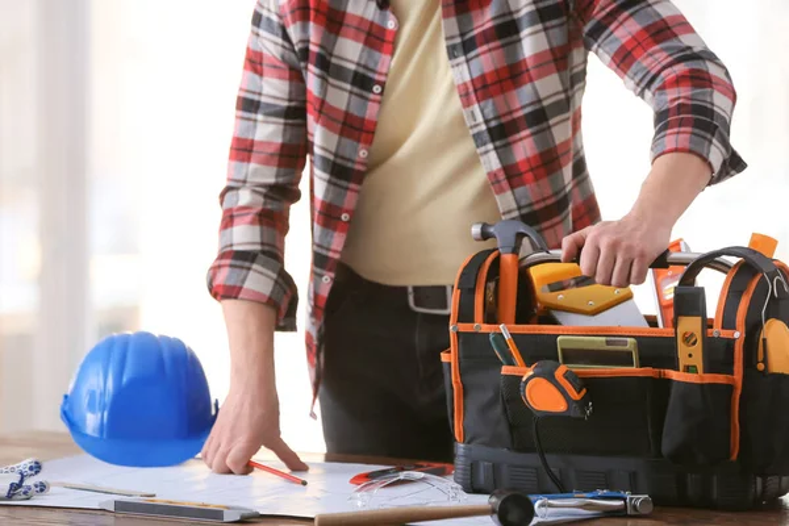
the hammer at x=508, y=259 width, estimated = 0.12 m
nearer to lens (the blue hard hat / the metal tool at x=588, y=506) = The metal tool
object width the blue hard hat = 0.24 m
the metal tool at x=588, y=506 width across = 0.04 m
